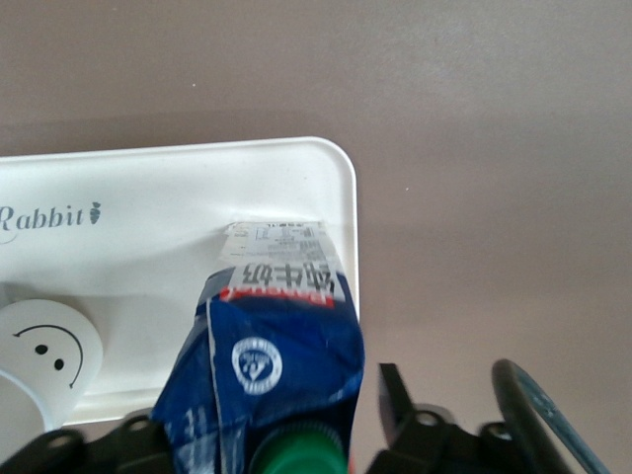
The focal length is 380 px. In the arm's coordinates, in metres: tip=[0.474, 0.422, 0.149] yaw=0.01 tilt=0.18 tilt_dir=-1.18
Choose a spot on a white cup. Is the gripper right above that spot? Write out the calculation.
White cup: at (51, 350)
Spot straight below the gripper: (289, 260)
Error right in the image ≈ -0.162 m
Error up in the image ≈ -0.039 m
Image right, in the arm's axes = (cos(yaw), sin(yaw)) = (cos(0.01), sin(0.01)) = (1.000, 0.010)
Image up, in the arm's axes = (-sin(yaw), cos(yaw)) = (-0.010, 1.000)
Move = error right · image right + error up · image up = -0.162 · (1.000, 0.010) + (-0.039) · (-0.010, 1.000) = (-0.162, -0.041) m
Goal = tip + move = (0.474, 0.422) + (-0.162, -0.041) = (0.312, 0.381) m
Distance to move = √((-0.162)² + (-0.041)²) = 0.167 m
Lined up (within 0.02 m)? 0.167 ≥ 0.02, so no
